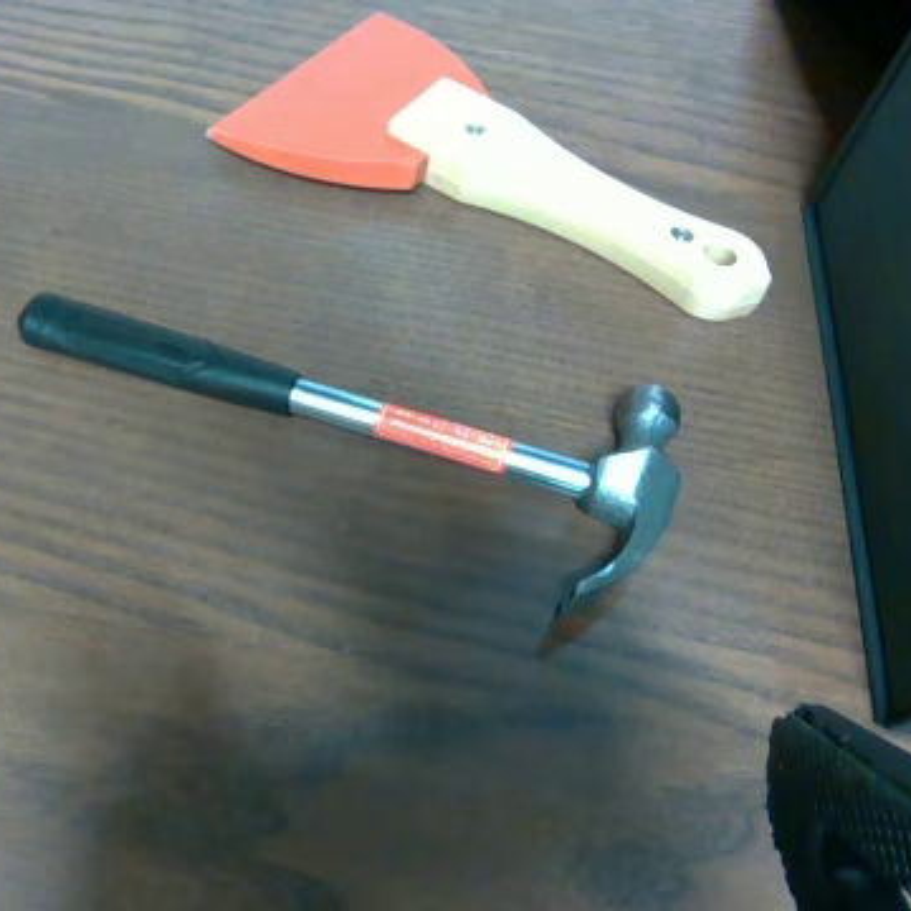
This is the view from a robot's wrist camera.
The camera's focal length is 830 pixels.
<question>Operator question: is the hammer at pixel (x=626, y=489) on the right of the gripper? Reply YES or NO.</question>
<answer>YES</answer>
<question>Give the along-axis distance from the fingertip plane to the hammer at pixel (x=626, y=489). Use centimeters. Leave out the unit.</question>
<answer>11</answer>
